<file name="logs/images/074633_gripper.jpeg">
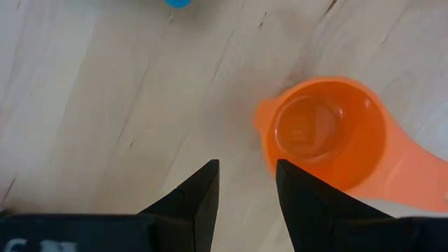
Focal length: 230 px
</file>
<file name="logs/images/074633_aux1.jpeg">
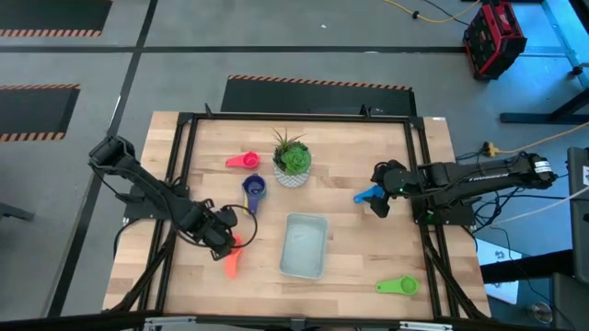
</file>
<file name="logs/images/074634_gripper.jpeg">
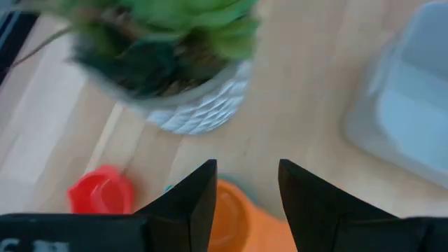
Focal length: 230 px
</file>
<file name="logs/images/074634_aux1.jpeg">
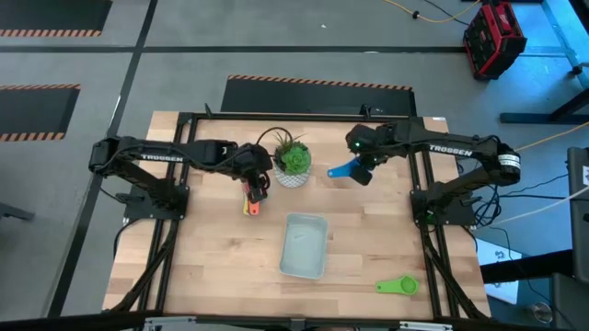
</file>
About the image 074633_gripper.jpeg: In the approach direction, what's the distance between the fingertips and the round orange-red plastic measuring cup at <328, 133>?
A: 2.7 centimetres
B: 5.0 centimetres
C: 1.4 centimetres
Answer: B
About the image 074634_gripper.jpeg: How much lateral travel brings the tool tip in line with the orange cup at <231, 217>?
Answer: 0.6 centimetres left
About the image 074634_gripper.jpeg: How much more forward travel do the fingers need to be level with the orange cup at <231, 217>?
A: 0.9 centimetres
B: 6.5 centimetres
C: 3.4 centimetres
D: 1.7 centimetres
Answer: B
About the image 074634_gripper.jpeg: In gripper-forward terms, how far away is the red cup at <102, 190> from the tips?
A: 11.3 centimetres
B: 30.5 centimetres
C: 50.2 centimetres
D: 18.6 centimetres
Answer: A
